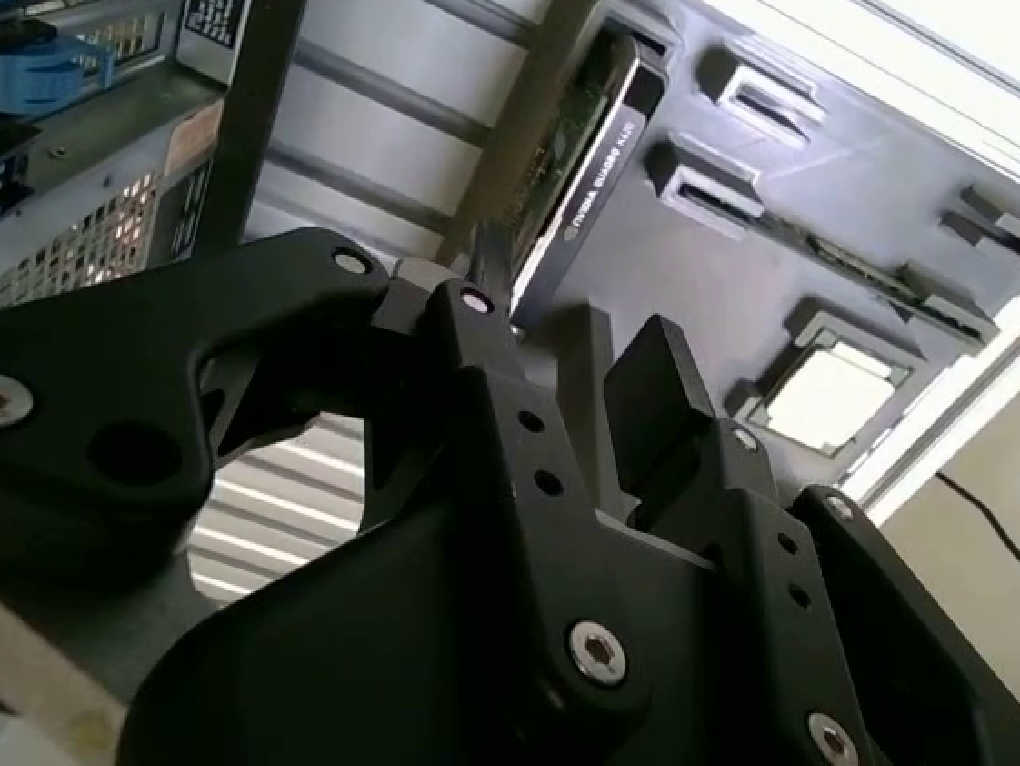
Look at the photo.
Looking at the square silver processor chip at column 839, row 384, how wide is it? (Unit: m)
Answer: 0.048 m
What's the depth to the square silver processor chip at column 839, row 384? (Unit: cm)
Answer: 29.5 cm
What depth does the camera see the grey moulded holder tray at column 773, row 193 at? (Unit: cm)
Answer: 26.8 cm
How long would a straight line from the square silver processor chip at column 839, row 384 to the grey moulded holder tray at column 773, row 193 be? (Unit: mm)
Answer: 86 mm
